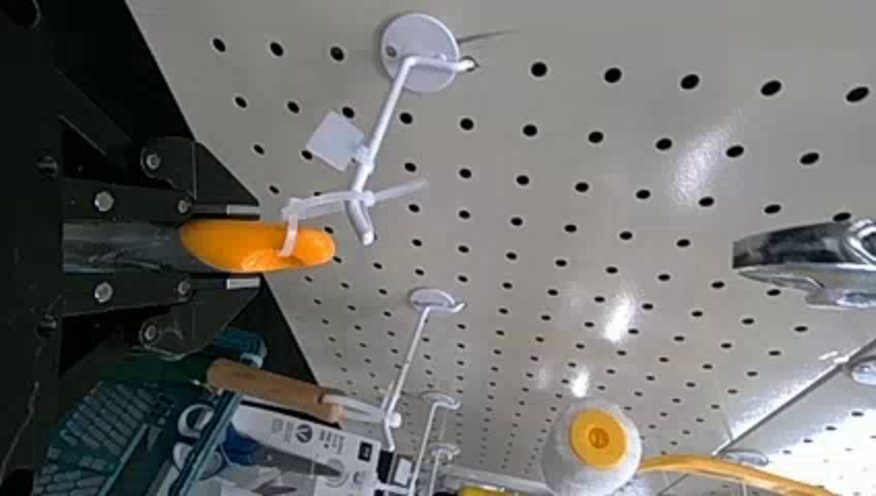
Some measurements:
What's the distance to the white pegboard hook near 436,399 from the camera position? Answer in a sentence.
The z-distance from the camera to the white pegboard hook near 436,399 is 17.5 inches.

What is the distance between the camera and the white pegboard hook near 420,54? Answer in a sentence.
The distance between the lens and the white pegboard hook near 420,54 is 7.3 inches.

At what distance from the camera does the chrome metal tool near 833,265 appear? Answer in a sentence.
Looking through the camera, the chrome metal tool near 833,265 is about 4.2 inches away.

